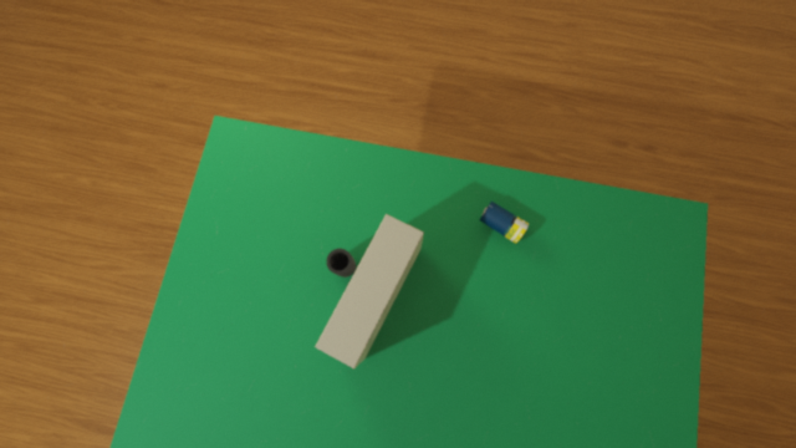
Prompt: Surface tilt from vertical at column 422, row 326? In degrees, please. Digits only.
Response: 90

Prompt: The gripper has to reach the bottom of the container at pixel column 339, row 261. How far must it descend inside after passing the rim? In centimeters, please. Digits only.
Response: 5

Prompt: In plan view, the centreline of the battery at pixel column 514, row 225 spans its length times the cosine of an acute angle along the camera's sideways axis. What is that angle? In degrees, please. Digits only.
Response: 34

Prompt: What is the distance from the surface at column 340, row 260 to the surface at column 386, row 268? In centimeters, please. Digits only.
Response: 13

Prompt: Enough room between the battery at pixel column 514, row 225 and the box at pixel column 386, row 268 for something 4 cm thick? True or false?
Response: true

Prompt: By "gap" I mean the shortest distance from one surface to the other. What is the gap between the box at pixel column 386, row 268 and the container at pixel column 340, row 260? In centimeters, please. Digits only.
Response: 2

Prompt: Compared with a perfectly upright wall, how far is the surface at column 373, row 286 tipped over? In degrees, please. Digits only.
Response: 90

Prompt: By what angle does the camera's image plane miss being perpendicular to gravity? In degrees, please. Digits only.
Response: 13

